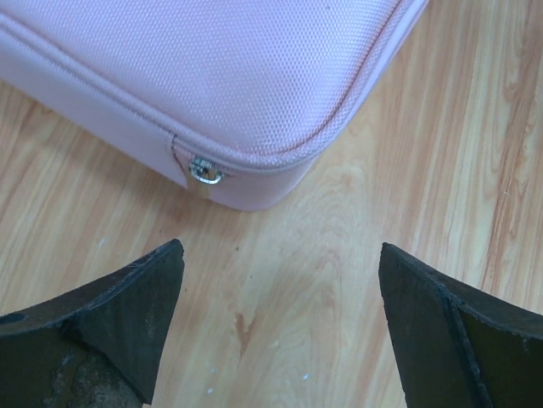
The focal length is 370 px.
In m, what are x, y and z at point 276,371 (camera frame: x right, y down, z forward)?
(0.003, 0.096, 0.208)

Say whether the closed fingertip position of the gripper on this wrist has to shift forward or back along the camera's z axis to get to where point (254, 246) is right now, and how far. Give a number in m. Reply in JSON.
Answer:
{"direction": "forward", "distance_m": 0.071}

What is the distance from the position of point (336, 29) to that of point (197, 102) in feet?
0.192

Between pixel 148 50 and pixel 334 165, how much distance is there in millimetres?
136

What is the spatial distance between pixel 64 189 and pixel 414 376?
0.676 ft

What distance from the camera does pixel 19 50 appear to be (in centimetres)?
13.2

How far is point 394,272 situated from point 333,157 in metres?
0.119

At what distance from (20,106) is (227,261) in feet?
0.510

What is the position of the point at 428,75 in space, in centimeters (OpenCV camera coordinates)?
(11.0, -9.0, 25.3)

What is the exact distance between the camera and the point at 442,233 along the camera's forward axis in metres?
0.232

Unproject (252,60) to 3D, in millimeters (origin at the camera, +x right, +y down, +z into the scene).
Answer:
(-7, -51, 132)

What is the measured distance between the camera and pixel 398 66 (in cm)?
25.2

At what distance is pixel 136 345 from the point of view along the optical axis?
10.2 centimetres

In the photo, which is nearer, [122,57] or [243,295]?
[122,57]

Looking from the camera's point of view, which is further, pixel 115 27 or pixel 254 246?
pixel 254 246

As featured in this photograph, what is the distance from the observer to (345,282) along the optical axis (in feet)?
0.724

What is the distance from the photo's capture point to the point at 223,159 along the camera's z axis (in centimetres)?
13.0

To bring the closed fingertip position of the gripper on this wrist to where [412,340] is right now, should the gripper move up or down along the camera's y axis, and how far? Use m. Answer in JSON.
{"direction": "down", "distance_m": 0.023}

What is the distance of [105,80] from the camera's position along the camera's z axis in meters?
0.130

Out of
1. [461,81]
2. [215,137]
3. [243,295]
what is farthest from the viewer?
[461,81]

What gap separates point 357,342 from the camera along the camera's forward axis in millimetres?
215

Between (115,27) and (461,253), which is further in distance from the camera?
(461,253)

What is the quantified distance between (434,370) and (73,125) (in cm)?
22.7

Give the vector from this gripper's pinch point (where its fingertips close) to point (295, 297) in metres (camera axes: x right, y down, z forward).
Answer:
(0.011, 0.036, 0.067)

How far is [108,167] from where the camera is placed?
0.221m

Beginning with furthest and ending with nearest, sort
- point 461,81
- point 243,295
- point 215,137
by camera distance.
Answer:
point 461,81
point 243,295
point 215,137

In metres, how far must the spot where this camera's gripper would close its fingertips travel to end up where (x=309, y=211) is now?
0.082
